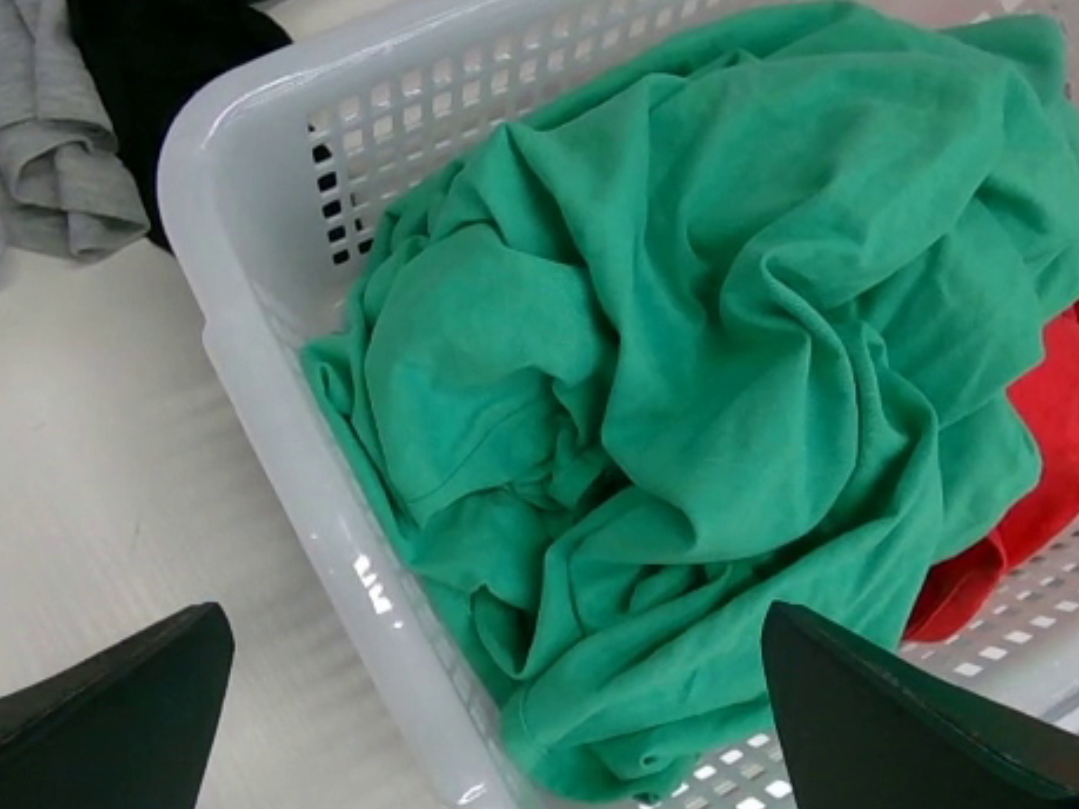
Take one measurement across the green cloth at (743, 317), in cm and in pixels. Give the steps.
True span ≈ 19.4 cm
Endpoints: (608, 74), (909, 614)
Apparent span = sqrt((909 - 608)^2 + (614 - 74)^2) = 618 px
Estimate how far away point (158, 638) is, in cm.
12.4
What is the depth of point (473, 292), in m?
0.24
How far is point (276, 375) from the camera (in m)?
0.24
